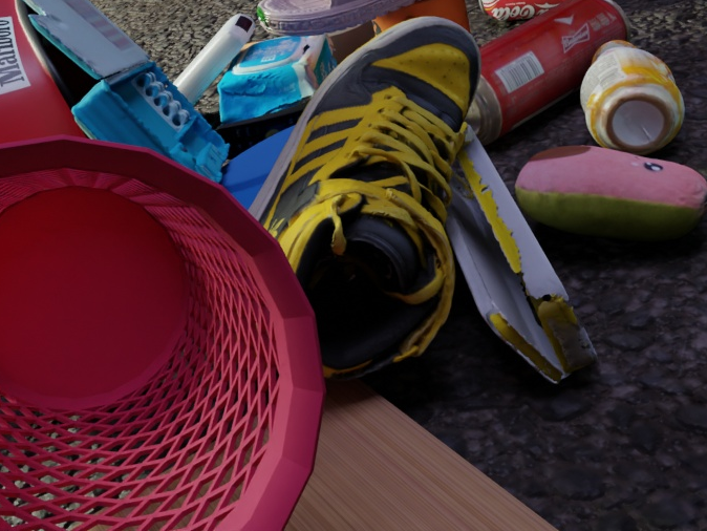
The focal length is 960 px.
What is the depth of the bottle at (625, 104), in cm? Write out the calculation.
Edges: (627, 41), (627, 152)
Real size across the view ≈ 7.7 cm
Size in the image = 152 - 41 = 111 px
Depth = focal length × real size / size in the image = 960 × 7.7 / 111 = 66.6 cm
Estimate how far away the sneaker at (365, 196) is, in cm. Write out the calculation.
Edges: (390, 28), (351, 375)
Real size across the view ≈ 18.6 cm
Size in the image = √((390 - 351)² + (375 - 28)²) = 349 px
Depth = focal length × real size / size in the image = 960 × 18.6 / 349 = 51.2 cm
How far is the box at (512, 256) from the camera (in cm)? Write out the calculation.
Edges: (466, 131), (594, 359)
Real size across the view ≈ 14.8 cm
Size in the image = √((594 - 466)² + (359 - 131)²) = 261 px
Depth = focal length × real size / size in the image = 960 × 14.8 / 261 = 54.4 cm
